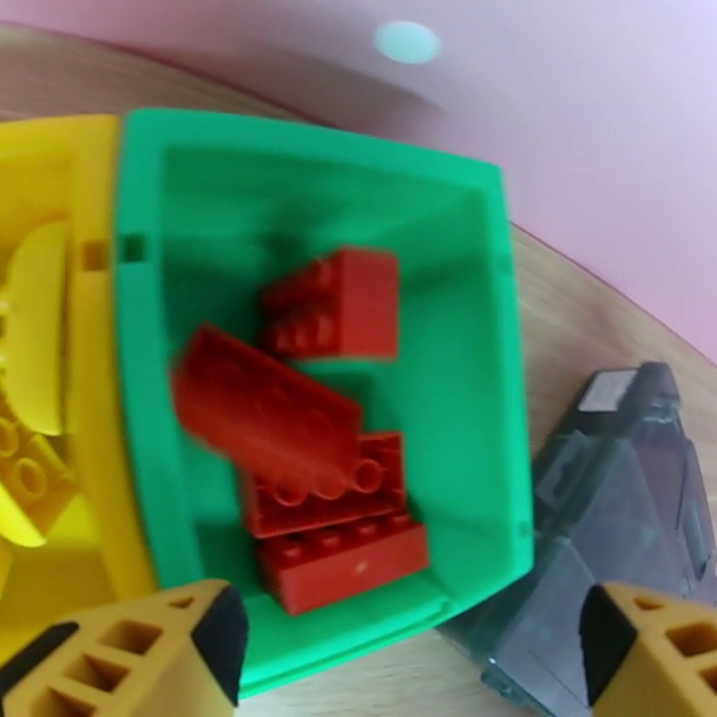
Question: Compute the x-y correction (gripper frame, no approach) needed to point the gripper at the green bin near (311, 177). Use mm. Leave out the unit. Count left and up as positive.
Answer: 29, 72

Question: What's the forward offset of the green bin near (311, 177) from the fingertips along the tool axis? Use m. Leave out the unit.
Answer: 0.080

